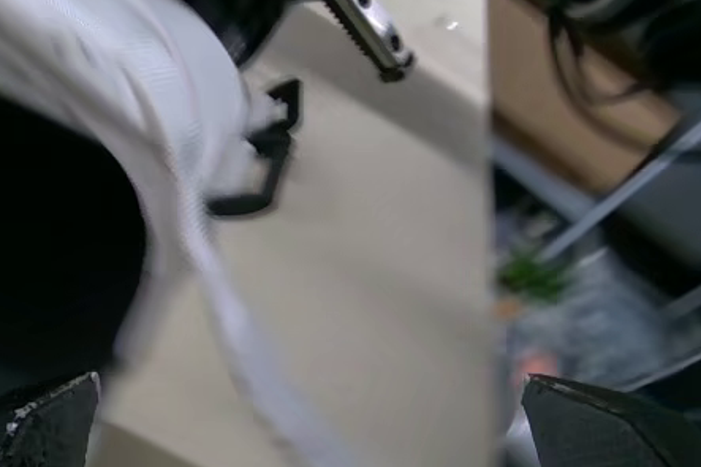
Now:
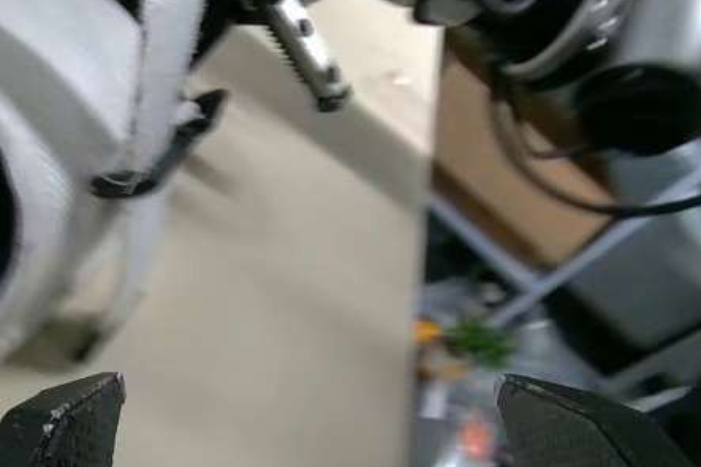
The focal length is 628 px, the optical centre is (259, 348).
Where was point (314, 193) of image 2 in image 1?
[385, 168]
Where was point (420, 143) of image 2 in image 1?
[477, 93]
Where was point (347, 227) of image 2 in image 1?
[420, 199]
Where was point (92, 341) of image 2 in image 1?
moved
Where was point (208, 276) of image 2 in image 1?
[301, 269]
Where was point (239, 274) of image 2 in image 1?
[329, 263]
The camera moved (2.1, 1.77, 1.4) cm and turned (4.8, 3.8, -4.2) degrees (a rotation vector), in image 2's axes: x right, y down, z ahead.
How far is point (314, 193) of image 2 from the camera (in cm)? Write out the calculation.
Same point in image 1: (385, 168)
Lens distortion: small
Without the rotation = (385, 168) rotated by (-4.8, -3.8, 4.2) degrees = (351, 233)
Shift in y = 233 - 193 = 40 px
Pixels from centre = 233 - 348 = -115 px
Depth = (focal length · move down - pixels from centre · move ahead) / shift = (628 · 1.77 - (-115) · 1.4) / 40 = (1111.56 - (-161)) / 40 = 1272.56 / 40 = 31.8 cm
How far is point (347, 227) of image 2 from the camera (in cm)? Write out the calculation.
Same point in image 1: (420, 199)
Lens distortion: small
Without the rotation = (420, 199) rotated by (-4.8, -3.8, 4.2) degrees = (382, 266)
Shift in y = 266 - 227 = 39 px
Pixels from centre = 266 - 348 = -82 px
Depth = (focal length · move down - pixels from centre · move ahead) / shift = (628 · 1.77 - (-82) · 1.4) / 39 = (1111.56 - (-114.8)) / 39 = 1226.36 / 39 = 31.4 cm
